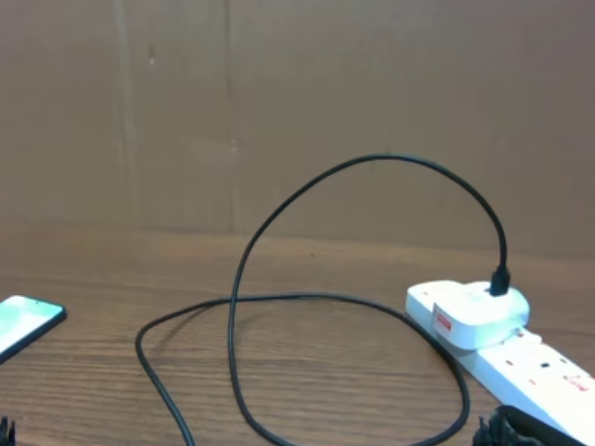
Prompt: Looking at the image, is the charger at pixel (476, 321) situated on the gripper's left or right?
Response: Right.

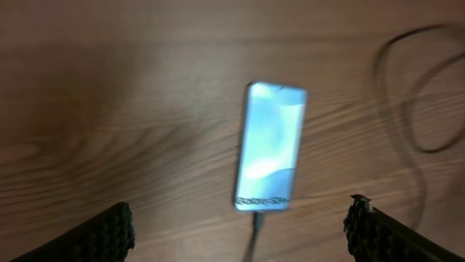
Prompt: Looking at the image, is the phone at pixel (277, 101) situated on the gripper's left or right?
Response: Right.

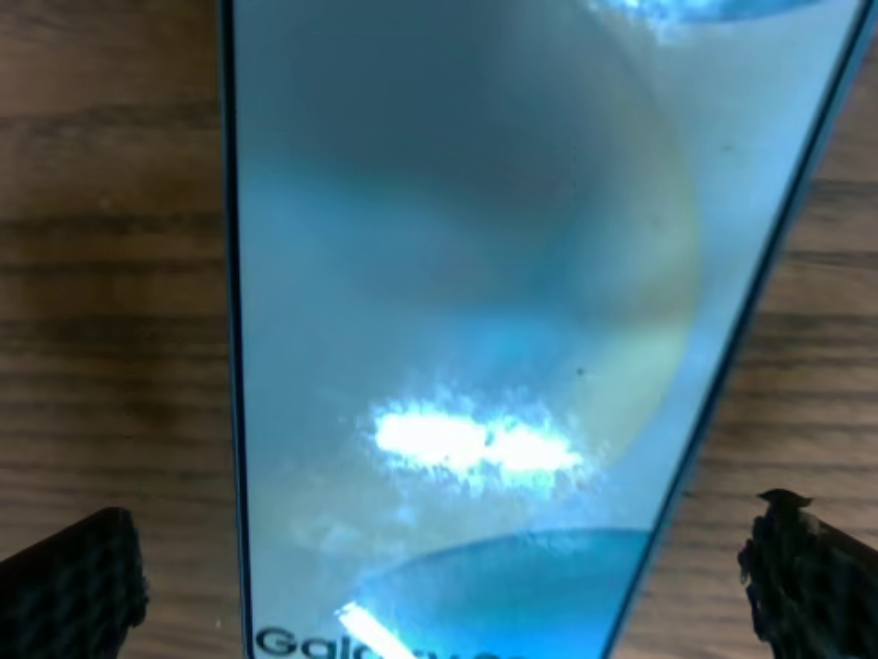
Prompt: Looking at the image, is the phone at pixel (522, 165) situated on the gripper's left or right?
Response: Right.

